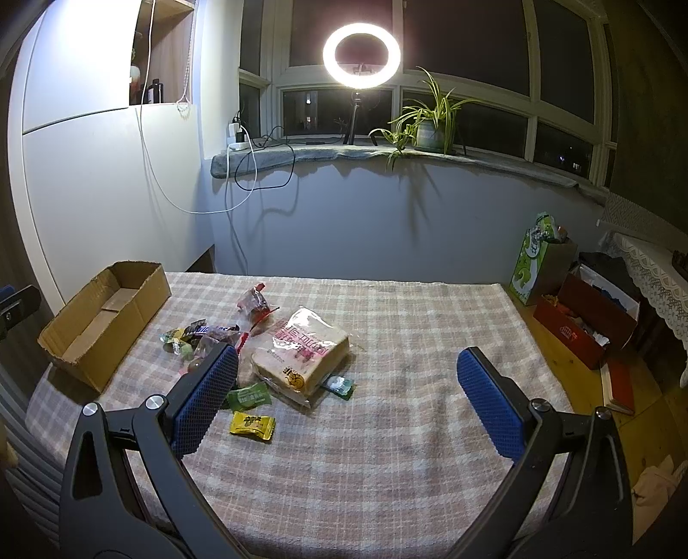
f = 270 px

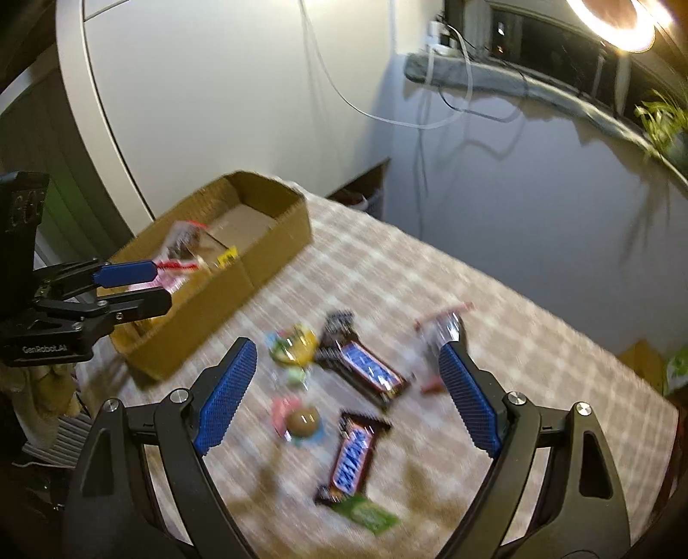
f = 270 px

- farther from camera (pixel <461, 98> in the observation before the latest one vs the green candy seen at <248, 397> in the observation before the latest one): Pixel <461, 98> in the observation before the latest one.
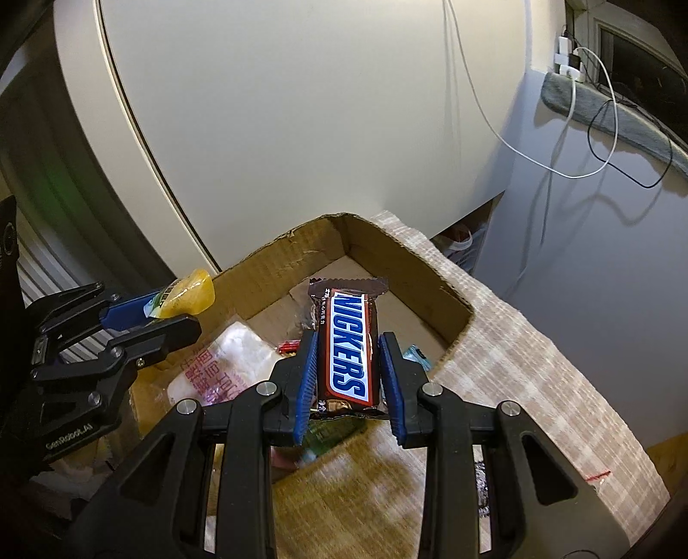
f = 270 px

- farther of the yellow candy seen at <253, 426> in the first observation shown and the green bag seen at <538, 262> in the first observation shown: The green bag.
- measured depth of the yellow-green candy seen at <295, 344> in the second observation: 22.1 centimetres.
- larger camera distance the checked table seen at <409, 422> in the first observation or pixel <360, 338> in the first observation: Pixel <360, 338> in the first observation.
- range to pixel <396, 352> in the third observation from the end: 32.4 centimetres.
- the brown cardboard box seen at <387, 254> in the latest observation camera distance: 23.2 centimetres.
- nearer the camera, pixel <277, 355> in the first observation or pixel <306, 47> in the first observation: Pixel <277, 355> in the first observation.
